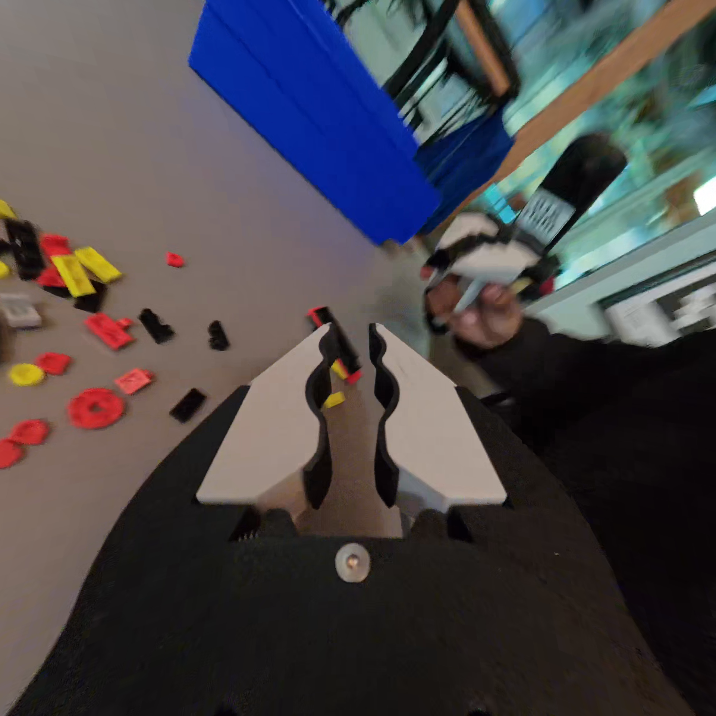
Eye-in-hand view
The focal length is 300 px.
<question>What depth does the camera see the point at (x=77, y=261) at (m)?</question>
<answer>0.130</answer>
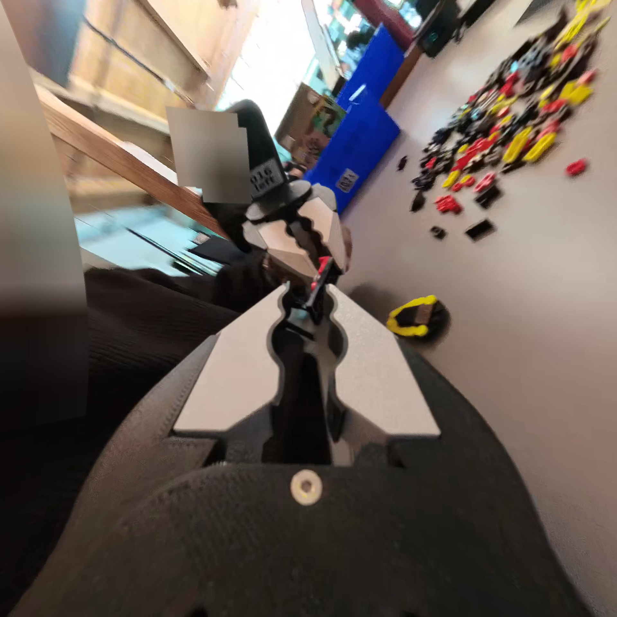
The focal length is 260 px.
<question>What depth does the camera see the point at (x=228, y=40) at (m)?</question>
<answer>4.740</answer>
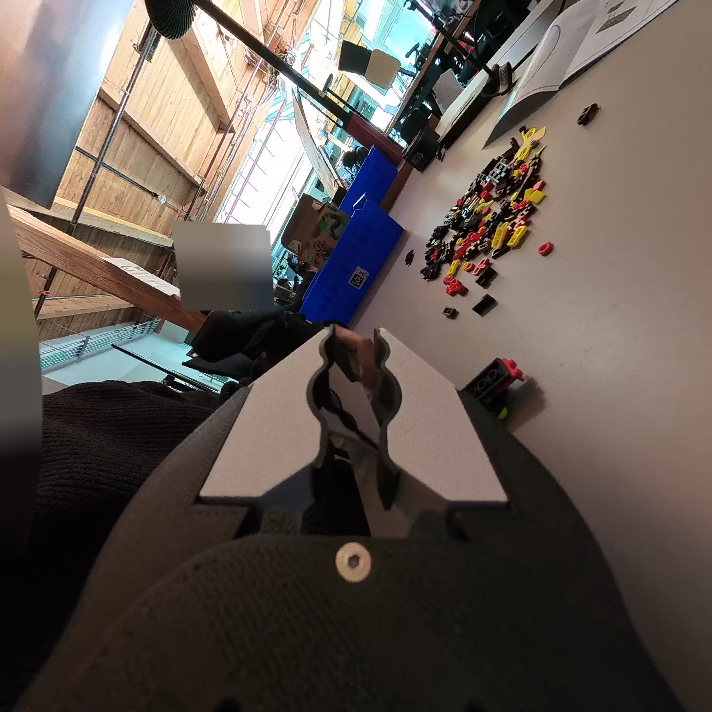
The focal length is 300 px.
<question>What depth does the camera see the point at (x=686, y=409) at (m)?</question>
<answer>0.103</answer>
